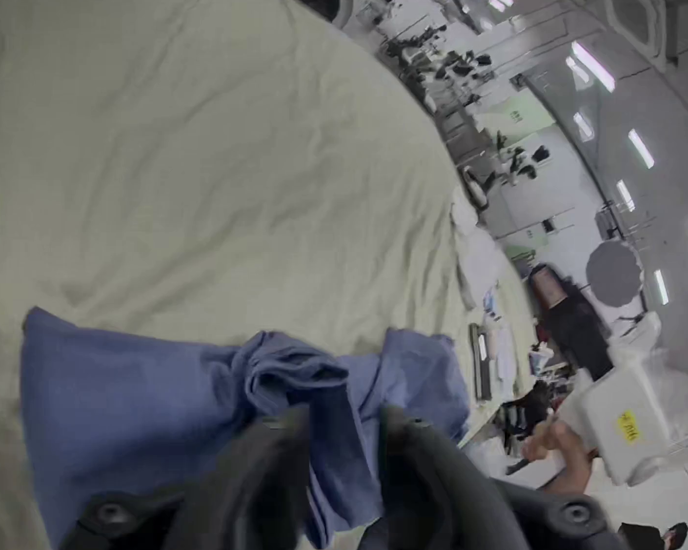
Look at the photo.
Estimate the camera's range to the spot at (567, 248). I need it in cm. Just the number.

389.3

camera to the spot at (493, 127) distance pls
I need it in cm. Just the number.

417.0

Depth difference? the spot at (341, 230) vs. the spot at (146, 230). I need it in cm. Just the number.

15.0

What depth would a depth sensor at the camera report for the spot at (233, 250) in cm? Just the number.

19.1

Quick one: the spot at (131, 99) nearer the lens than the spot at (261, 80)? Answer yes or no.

Yes.

